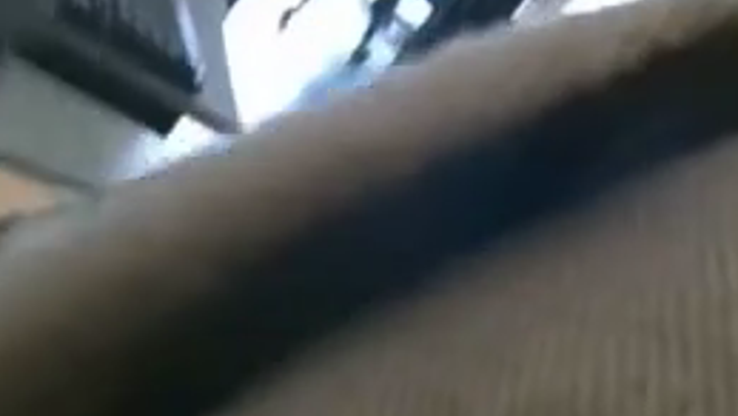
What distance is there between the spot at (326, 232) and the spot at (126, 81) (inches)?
around 36.1 in
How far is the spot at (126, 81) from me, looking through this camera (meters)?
around 0.945 m
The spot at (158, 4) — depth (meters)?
around 1.061 m
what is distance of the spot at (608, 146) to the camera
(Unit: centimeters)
around 6.5 cm
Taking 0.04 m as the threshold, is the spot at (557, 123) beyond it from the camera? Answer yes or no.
yes
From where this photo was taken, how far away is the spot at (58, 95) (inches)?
around 36.9 in
